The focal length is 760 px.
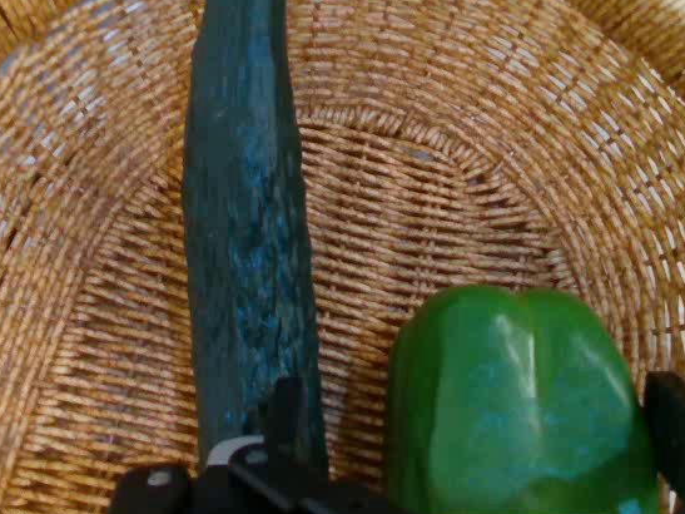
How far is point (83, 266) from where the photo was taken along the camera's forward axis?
0.25 metres

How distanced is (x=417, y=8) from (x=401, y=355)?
0.12 meters

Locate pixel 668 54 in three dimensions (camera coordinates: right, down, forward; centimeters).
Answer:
(9.6, -6.0, 22.8)

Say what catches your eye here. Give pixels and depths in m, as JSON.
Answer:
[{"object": "glossy green bell pepper", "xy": [515, 405], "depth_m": 0.189}, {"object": "long dark green cucumber", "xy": [247, 217], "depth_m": 0.198}, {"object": "woven wicker basket", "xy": [65, 278], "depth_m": 0.248}]

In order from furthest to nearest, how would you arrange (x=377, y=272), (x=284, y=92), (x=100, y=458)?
1. (x=377, y=272)
2. (x=100, y=458)
3. (x=284, y=92)

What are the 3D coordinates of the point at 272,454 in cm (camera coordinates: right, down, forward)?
(-1.2, 3.4, 13.1)

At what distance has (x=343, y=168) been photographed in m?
0.27

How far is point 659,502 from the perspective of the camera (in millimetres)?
183

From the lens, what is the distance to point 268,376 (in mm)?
192

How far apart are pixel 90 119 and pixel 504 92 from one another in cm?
14.1

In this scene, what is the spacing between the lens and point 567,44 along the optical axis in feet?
0.81

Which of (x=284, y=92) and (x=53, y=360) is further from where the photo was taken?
(x=53, y=360)

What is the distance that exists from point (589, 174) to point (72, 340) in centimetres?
18.2

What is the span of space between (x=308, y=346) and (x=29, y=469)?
0.10m

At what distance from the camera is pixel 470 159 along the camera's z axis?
27.4cm

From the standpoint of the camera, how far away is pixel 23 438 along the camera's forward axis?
231mm

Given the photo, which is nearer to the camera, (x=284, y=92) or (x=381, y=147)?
(x=284, y=92)

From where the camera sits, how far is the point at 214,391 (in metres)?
0.20
